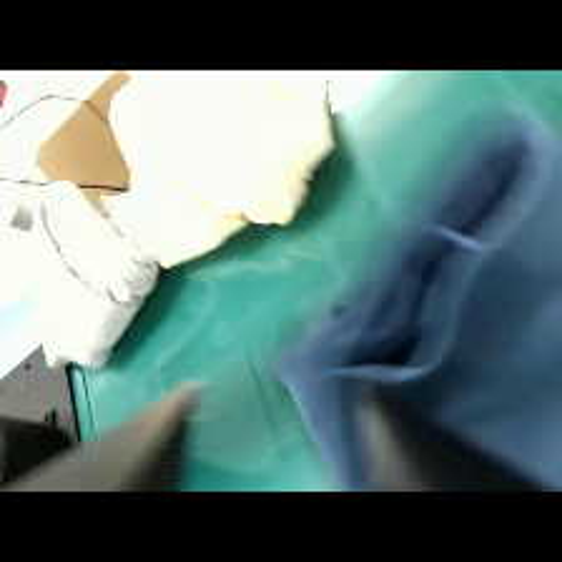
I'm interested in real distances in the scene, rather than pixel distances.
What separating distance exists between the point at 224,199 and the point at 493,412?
0.854 feet

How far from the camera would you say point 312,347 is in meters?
0.399

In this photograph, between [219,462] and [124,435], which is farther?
[219,462]

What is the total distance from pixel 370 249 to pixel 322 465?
0.151 meters

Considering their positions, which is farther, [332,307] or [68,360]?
[68,360]

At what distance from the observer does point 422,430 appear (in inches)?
5.26

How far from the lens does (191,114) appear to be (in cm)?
46.8

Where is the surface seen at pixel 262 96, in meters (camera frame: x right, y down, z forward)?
(0.014, -0.166, 0.442)

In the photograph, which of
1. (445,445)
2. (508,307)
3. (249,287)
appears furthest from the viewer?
(249,287)

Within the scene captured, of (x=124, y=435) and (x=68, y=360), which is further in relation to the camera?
(x=68, y=360)

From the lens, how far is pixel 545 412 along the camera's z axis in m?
0.287

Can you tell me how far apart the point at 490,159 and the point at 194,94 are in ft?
0.774

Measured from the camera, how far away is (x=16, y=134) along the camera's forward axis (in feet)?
2.707

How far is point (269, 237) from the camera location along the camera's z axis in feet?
1.537

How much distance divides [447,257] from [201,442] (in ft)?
0.759

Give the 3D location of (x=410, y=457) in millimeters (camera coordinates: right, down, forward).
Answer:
(38, 34, 132)

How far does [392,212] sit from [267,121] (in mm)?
122

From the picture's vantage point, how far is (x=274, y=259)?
0.458 m

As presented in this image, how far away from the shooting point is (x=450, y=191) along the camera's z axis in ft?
1.225

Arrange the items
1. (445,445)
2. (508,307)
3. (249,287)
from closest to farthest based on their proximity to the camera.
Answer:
(445,445) → (508,307) → (249,287)

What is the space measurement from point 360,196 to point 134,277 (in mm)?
209

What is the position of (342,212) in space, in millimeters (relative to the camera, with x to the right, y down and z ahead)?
(73, -75, 427)

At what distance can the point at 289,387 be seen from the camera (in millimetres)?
401
